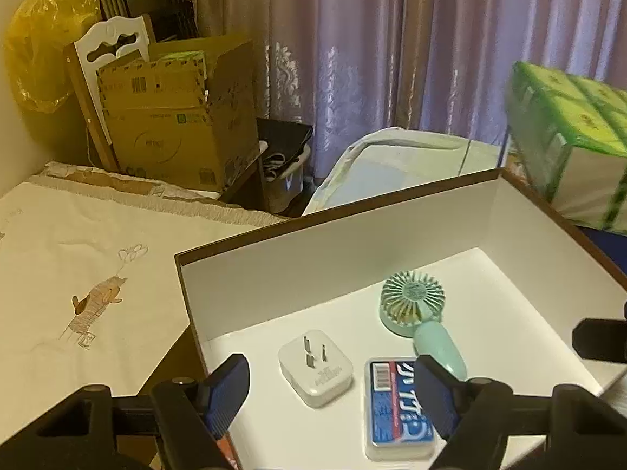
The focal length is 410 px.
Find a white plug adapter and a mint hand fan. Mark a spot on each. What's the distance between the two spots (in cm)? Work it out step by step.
White plug adapter: at (315, 375), depth ~ 33.2 cm
Mint hand fan: at (413, 299), depth ~ 38.1 cm
Gap across the image ~ 10.9 cm
Depth gap = 38.1 - 33.2 = 4.9 cm
Straight-line distance = sqrt(gap across the image**2 + depth gap**2) = sqrt(10.9**2 + 4.9**2) = 12.0 cm
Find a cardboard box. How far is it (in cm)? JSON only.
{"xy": [180, 126], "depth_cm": 99.6}
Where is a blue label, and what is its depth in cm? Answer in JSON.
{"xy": [397, 413], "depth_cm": 30.2}
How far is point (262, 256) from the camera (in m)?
0.342
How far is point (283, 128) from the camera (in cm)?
166.1
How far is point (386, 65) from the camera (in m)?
1.387
